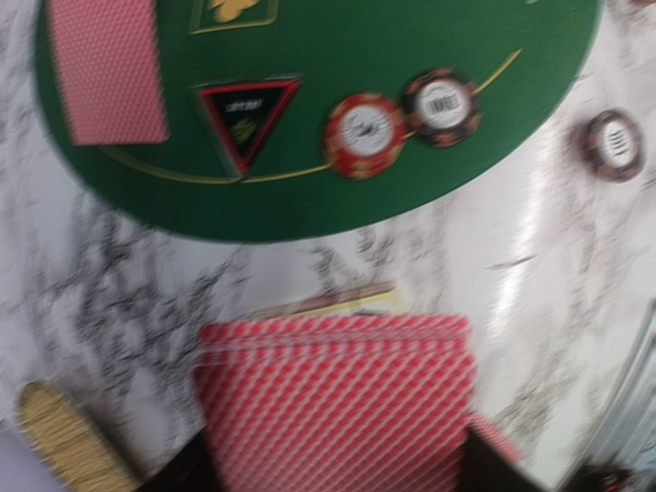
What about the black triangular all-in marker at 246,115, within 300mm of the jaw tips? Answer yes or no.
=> yes
